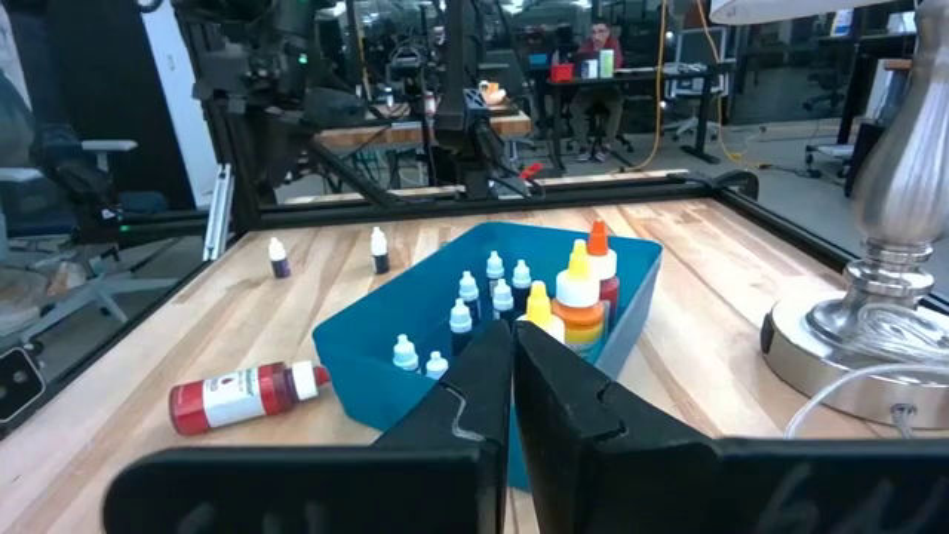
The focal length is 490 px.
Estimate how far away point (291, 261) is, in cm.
62.5
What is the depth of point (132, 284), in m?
2.377
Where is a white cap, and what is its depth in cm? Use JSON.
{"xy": [404, 353], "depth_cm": 34.5}
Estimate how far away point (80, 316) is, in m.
2.262
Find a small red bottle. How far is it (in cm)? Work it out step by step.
Location: (218, 401)
Edges: (243, 370), (255, 418)
Apparent span = √((255 − 243)² + (418 − 370)²) = 49 px
Physical span ≈ 3.4 cm
Depth = focal length × physical span / apparent span = 490 × 3.4 / 49 = 34.0 cm
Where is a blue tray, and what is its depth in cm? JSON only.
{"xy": [404, 309], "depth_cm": 40.3}
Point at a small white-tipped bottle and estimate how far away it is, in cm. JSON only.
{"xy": [377, 242], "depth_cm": 56.7}
